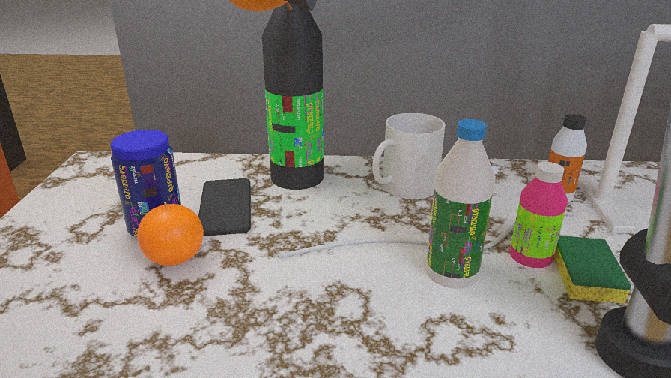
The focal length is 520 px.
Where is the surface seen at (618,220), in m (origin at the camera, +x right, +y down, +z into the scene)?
(0.398, 0.044, 0.732)

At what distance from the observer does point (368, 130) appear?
47.87 inches

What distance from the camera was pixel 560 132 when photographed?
0.77m

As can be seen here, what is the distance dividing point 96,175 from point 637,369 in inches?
31.84

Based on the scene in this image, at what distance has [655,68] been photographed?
1.12 m

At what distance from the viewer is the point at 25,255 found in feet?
2.21

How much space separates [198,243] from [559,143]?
53.0 centimetres

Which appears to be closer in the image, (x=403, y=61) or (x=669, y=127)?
(x=669, y=127)

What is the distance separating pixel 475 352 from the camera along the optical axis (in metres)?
0.53

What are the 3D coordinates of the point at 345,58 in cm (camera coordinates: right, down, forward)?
(2.2, -28.4, 113.8)

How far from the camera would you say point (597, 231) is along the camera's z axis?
2.389ft

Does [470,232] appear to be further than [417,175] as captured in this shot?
No

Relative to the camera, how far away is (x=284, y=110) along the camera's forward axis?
2.522 feet

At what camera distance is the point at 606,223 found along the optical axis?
74.1 centimetres

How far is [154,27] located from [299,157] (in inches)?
21.62

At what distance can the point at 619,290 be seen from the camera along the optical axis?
23.11 inches

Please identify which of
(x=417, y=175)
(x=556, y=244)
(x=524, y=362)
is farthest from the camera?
(x=417, y=175)

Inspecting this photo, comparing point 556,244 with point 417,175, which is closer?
point 556,244

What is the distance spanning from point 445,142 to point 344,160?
38.6 cm

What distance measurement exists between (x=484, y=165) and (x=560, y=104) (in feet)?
2.37

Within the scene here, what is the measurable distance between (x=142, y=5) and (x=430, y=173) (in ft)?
2.40

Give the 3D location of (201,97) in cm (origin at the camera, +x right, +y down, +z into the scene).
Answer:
(-30.7, -20.9, 119.4)

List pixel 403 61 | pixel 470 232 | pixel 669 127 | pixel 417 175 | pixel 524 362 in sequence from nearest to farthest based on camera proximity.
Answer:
pixel 669 127, pixel 524 362, pixel 470 232, pixel 417 175, pixel 403 61
